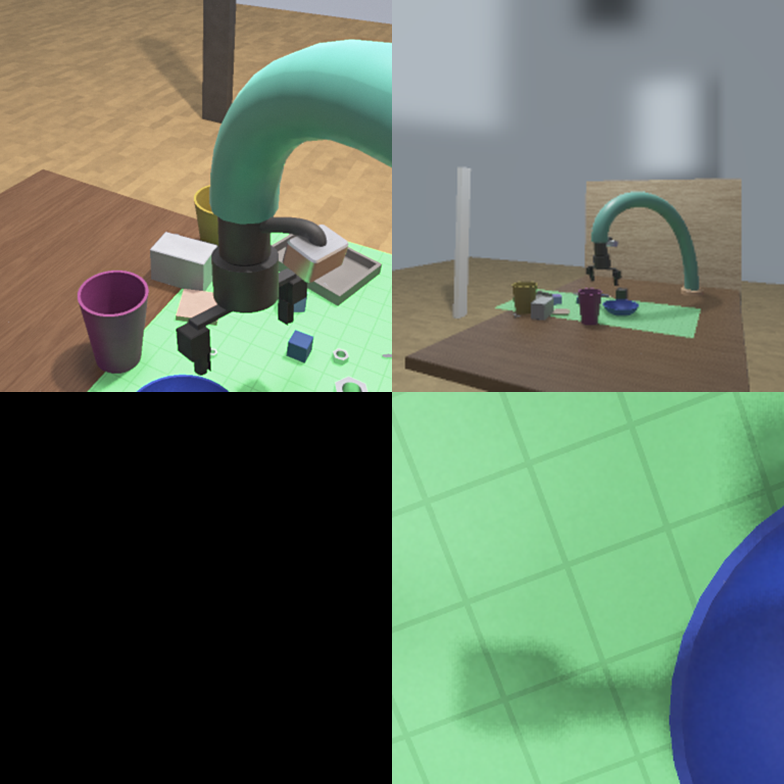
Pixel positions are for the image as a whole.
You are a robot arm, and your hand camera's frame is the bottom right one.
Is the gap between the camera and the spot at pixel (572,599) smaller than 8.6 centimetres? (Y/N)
N.
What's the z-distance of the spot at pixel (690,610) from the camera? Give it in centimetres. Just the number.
20.9
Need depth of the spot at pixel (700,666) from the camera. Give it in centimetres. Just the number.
19.4
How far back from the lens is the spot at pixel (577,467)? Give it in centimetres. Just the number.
20.2
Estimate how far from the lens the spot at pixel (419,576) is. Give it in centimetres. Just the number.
20.4
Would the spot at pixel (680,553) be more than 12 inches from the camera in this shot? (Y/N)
N.
